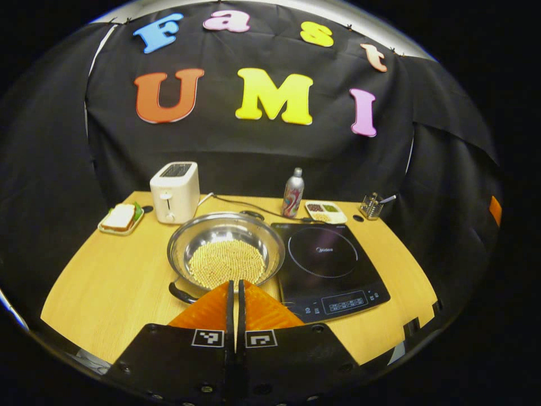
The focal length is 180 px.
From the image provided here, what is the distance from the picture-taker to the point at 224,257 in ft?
1.363

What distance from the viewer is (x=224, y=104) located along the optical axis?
2.068 ft

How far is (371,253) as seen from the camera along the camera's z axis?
1.595 ft

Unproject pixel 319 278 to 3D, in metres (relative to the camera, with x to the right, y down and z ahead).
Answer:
(0.111, 0.180, 0.344)

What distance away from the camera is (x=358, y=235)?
0.568m

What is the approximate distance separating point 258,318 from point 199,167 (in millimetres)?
772

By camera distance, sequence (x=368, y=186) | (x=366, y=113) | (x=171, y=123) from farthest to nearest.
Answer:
(x=368, y=186)
(x=366, y=113)
(x=171, y=123)

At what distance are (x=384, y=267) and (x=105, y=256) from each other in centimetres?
80.3

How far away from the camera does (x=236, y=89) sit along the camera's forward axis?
0.610 m

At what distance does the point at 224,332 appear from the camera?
0.203 ft

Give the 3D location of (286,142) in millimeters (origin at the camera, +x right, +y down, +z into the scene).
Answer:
(81, -309, 783)

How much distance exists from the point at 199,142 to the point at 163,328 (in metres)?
0.775

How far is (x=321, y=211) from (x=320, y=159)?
32.0 centimetres

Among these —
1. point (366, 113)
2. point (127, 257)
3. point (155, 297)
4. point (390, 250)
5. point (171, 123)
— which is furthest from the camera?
point (366, 113)

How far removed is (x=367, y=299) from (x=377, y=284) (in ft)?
0.200

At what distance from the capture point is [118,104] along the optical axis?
46.2cm

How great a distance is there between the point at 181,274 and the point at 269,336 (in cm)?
30.0

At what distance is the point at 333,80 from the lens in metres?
0.647

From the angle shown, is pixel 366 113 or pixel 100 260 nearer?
pixel 100 260

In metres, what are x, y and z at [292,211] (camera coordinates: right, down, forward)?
(0.077, 0.032, 0.633)

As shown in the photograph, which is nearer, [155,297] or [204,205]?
[155,297]

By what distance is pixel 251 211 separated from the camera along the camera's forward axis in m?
0.645

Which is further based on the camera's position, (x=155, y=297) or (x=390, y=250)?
(x=390, y=250)
